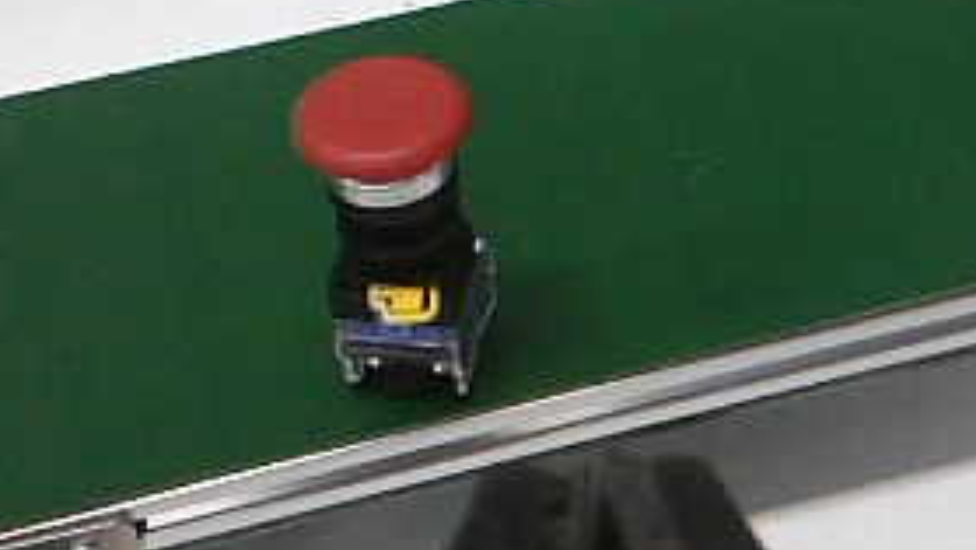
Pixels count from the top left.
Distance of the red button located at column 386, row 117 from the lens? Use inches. 14 inches
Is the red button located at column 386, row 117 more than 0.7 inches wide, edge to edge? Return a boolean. true
